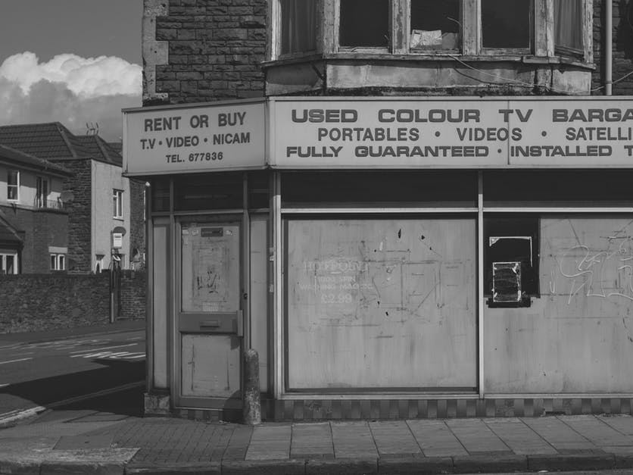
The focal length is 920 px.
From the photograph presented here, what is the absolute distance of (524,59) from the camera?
11.5m

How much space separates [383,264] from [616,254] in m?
2.87

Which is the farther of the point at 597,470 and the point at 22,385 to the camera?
the point at 22,385

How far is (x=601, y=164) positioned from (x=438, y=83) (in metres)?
2.23

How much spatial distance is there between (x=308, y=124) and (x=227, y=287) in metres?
2.26

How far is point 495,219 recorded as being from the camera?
1130 cm

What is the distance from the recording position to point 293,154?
11.0 m

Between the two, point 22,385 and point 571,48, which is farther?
point 22,385

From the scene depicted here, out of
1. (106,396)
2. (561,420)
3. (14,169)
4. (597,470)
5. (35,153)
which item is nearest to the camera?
(597,470)

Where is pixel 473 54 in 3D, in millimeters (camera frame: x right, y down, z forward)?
(1968, -2286, 11552)

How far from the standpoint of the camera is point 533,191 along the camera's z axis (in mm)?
11290

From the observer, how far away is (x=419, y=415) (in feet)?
36.3

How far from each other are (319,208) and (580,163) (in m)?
3.18

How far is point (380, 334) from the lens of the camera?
11261 mm

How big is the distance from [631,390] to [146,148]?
21.9ft

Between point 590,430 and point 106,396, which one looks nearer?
point 590,430

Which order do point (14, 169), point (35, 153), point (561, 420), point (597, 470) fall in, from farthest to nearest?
point (35, 153) > point (14, 169) > point (561, 420) > point (597, 470)

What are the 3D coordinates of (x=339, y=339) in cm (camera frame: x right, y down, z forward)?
(28, 124, 1126)

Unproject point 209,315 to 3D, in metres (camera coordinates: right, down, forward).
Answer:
(-1.33, 0.97, 11.52)

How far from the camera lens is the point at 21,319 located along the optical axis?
32.7m

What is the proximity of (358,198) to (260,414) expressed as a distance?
285 cm

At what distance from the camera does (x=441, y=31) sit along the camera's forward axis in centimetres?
1170

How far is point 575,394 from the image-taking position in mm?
11117
